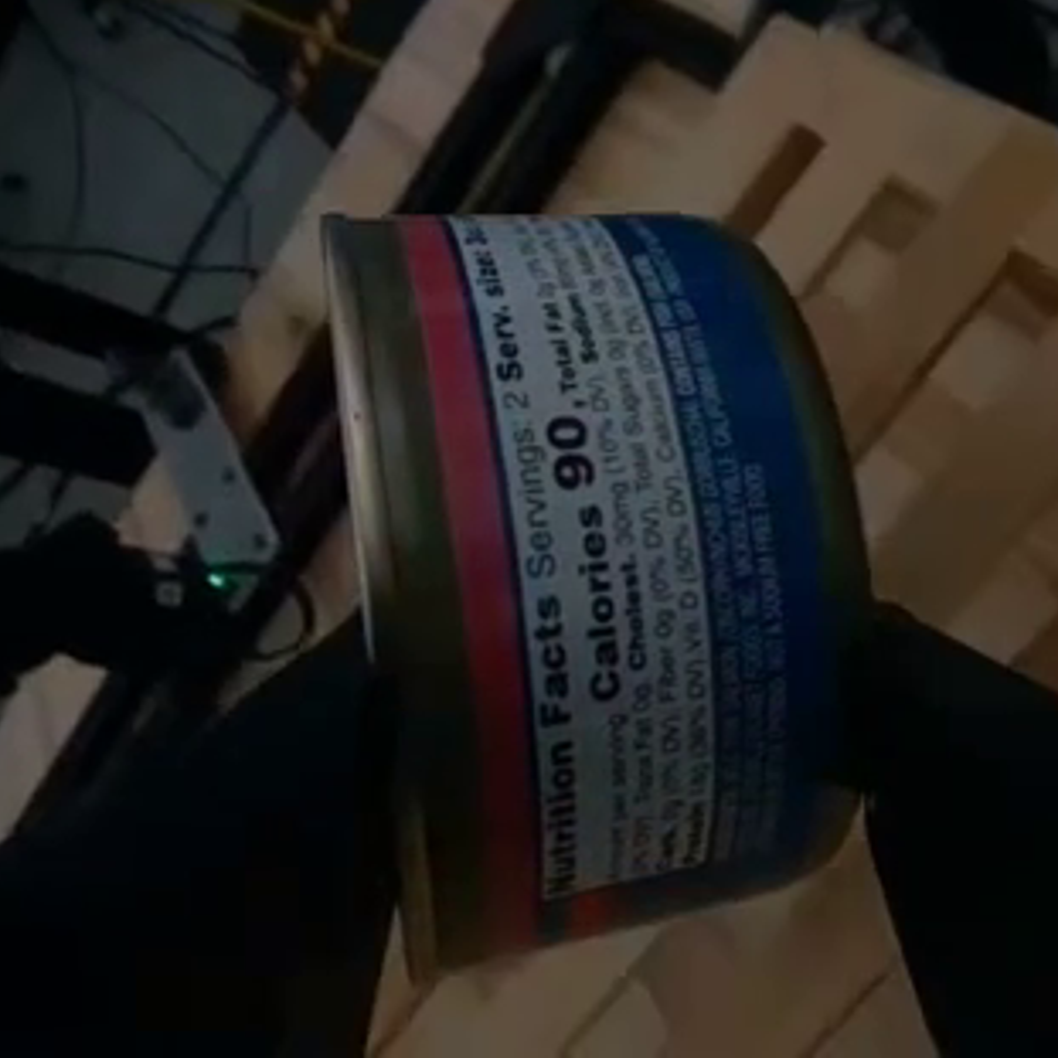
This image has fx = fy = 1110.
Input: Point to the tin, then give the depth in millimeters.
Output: 586,583, 89 mm
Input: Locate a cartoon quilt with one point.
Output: I can't find the cartoon quilt in this picture.
